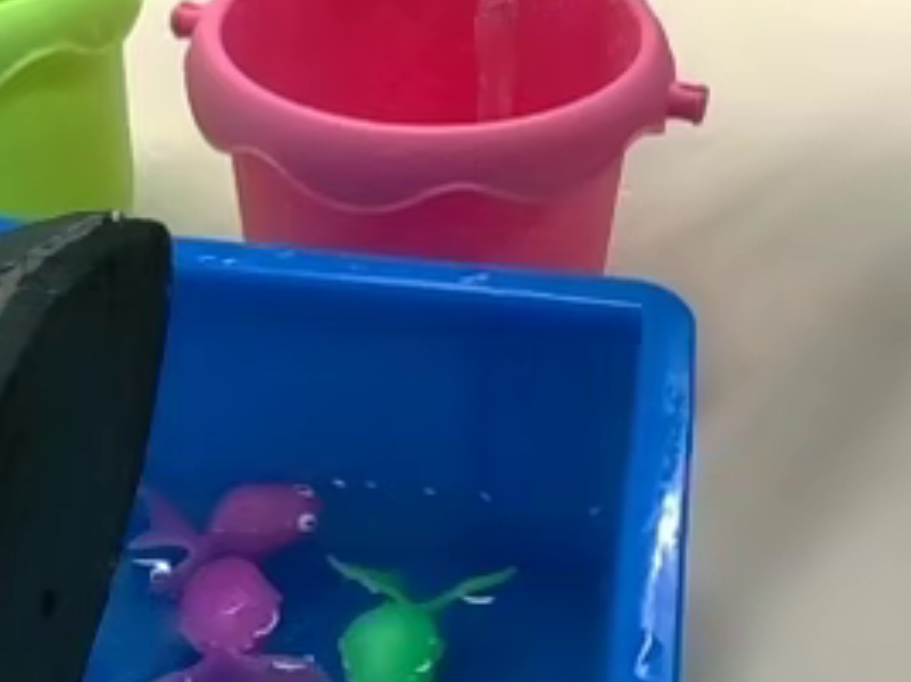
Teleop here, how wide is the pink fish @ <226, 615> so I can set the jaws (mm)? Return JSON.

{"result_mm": 18}

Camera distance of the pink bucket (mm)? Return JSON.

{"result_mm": 366}

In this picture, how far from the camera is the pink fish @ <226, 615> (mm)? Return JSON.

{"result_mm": 252}

